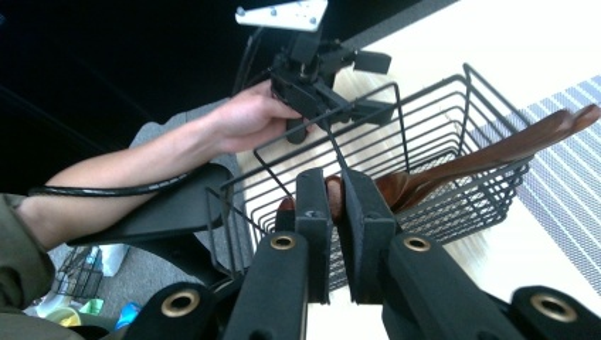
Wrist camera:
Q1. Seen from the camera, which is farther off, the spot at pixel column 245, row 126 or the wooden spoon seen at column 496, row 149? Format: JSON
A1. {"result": "spot at pixel column 245, row 126"}

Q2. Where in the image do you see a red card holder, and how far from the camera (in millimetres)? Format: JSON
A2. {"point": null, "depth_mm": null}

